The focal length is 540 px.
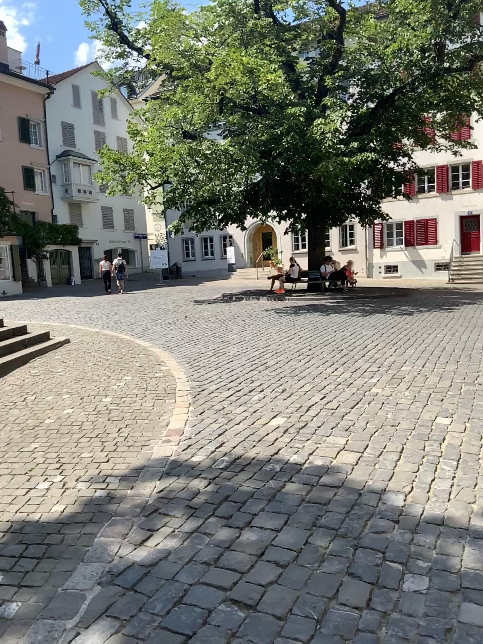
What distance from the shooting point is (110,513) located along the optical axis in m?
3.19

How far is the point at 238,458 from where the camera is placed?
392cm

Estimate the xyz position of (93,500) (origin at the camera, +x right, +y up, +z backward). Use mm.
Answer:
(-937, -1132, -3359)

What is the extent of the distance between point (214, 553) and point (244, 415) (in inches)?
85.1

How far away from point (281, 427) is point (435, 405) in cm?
143

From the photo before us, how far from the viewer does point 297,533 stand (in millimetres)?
2836

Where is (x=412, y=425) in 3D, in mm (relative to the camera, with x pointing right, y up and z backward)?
(1391, -859, -4379)

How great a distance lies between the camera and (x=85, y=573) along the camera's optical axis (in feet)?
8.58

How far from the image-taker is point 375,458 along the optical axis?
3824 mm

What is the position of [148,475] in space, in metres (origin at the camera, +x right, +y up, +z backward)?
(-0.65, -1.07, -3.69)

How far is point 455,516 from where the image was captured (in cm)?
296

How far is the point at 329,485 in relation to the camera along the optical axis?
341cm

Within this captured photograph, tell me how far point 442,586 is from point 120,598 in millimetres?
1432

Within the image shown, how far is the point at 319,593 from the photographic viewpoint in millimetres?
2338

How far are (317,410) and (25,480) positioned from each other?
2.49m

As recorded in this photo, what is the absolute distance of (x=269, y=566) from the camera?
2.55 meters
